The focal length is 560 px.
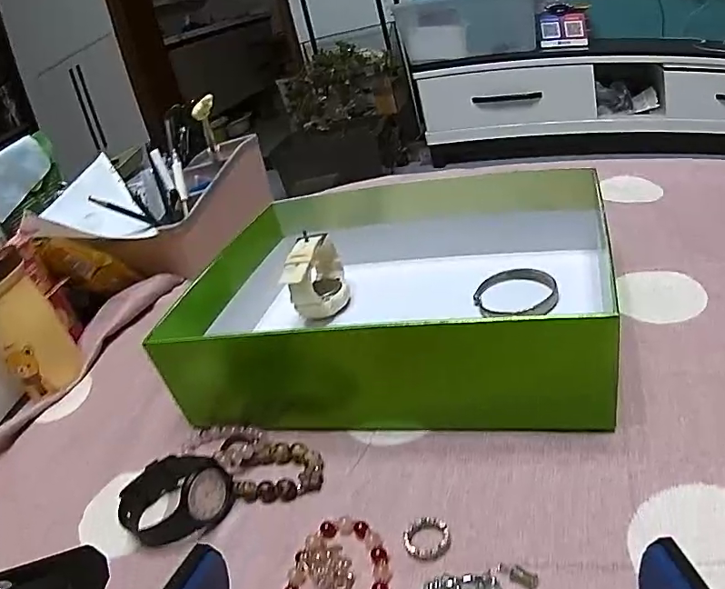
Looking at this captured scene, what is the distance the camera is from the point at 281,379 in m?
0.312

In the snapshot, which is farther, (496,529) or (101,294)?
(101,294)

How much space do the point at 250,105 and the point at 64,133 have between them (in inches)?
53.36

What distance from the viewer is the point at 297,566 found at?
9.63 inches

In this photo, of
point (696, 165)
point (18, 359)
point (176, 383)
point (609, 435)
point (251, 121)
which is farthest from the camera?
point (251, 121)

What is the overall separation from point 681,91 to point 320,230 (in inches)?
64.86

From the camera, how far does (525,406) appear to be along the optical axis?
27.3 cm

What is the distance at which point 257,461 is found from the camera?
1.040 feet

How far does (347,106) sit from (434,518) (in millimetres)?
1977

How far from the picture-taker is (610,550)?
20.9 cm

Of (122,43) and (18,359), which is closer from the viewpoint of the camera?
(18,359)

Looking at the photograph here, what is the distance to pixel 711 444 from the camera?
239 mm

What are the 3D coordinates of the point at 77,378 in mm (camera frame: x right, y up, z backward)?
(-273, -68, -480)

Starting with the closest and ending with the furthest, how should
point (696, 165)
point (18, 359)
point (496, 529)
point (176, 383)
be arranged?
point (496, 529) → point (176, 383) → point (18, 359) → point (696, 165)

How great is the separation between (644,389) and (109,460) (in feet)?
1.178

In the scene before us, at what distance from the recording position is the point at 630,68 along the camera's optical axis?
66.42 inches

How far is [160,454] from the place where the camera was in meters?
0.352

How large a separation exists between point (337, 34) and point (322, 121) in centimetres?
40.0

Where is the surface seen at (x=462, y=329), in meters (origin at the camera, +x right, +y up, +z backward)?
(0.047, -0.016, -0.258)

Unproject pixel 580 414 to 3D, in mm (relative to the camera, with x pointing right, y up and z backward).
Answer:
(111, -59, -266)

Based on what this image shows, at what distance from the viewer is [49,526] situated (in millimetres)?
320

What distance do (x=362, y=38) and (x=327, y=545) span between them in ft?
7.147
